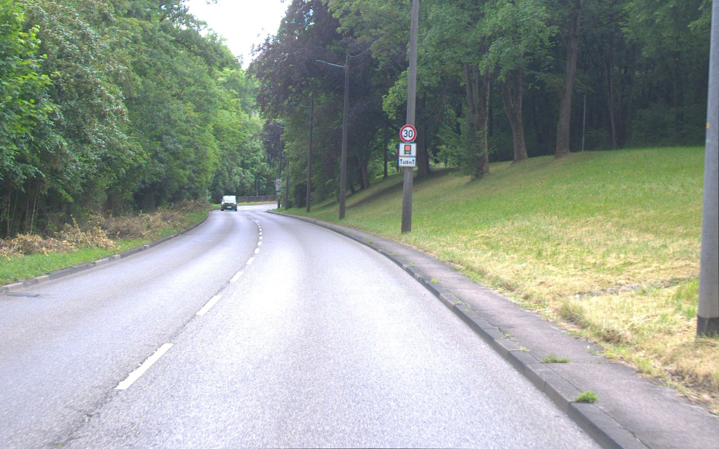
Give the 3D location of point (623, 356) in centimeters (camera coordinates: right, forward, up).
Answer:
(240, 1155, -122)

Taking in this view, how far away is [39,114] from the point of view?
27.9 m

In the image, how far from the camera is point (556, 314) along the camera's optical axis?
1610 cm

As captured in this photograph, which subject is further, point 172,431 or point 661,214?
point 661,214

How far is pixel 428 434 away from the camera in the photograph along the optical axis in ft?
27.6

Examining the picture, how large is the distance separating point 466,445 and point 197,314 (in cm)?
884

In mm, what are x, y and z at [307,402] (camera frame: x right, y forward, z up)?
(-370, 9619, -1357)

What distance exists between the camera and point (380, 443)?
809 centimetres

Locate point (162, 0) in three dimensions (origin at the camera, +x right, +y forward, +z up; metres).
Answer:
(-10.68, 70.54, 12.00)

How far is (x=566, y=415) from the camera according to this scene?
9.12 meters

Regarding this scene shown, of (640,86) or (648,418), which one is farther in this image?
(640,86)

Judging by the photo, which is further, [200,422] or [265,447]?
[200,422]

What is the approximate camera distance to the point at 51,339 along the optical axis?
1352 cm

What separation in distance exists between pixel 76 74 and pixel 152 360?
73.1 feet

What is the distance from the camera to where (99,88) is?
1314 inches

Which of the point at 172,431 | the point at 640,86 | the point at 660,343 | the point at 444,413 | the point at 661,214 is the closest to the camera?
the point at 172,431

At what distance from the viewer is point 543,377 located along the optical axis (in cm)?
1045

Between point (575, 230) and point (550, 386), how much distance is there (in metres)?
20.4

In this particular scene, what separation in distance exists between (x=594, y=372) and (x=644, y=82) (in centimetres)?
6844

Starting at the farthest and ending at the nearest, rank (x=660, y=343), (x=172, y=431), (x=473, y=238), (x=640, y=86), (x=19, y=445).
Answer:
1. (x=640, y=86)
2. (x=473, y=238)
3. (x=660, y=343)
4. (x=172, y=431)
5. (x=19, y=445)

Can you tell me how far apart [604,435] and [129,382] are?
13.9 ft

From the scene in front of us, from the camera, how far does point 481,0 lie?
5775 centimetres

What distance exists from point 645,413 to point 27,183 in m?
25.3
